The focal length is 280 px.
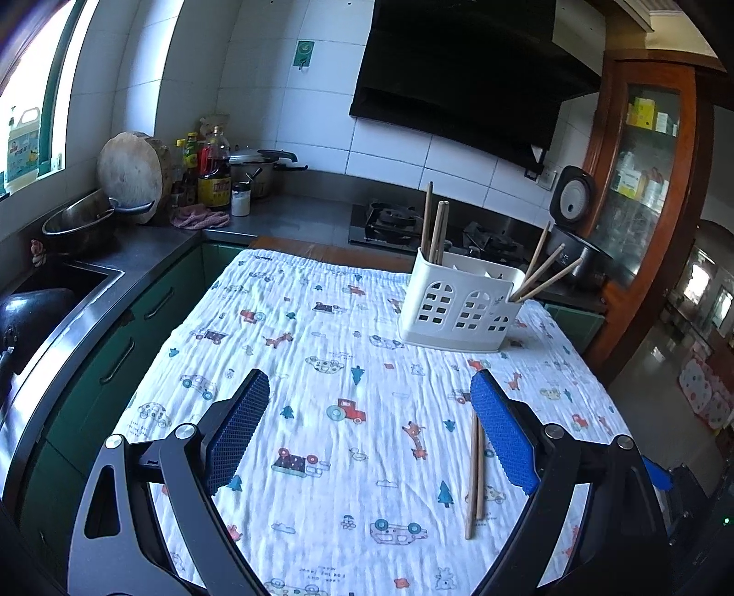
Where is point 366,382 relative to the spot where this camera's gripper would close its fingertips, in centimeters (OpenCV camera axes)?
(-0.5, 7.9, 23.3)

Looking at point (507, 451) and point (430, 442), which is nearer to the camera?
point (507, 451)

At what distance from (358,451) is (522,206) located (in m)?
1.380

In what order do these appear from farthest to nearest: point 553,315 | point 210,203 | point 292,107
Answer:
point 292,107 → point 553,315 → point 210,203

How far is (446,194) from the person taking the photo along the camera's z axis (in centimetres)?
121.0

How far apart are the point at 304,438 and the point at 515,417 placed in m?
0.258

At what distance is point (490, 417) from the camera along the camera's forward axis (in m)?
0.094

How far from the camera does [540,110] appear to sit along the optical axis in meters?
0.884

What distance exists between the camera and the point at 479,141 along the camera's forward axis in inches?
40.16

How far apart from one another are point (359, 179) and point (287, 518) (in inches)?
46.85

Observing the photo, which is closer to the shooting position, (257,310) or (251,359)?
(251,359)

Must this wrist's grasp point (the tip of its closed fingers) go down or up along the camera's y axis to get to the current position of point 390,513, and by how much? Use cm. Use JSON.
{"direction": "down", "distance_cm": 17.8}

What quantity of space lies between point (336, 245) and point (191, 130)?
2.666 feet

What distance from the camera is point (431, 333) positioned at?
443 mm

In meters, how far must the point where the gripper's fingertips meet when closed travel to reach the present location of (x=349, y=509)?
0.189

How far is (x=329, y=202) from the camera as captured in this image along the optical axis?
1142 mm

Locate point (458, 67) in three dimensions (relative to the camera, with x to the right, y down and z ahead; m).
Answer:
(0.350, -0.913, 0.813)

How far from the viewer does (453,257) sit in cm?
43.9

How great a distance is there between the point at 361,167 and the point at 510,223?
771 mm

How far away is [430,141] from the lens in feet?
3.540

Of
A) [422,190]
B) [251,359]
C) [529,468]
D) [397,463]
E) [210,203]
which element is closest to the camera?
[529,468]

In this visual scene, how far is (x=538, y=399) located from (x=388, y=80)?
1127mm

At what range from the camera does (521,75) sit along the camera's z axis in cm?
79.8

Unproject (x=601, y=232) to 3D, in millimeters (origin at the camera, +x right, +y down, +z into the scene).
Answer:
(1181, -325, 1059)

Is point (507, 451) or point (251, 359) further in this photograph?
point (251, 359)

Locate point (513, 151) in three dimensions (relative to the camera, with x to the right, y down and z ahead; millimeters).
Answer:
(642, -654, 1035)

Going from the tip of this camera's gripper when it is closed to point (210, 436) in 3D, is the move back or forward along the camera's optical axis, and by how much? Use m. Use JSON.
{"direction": "back", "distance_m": 0.064}
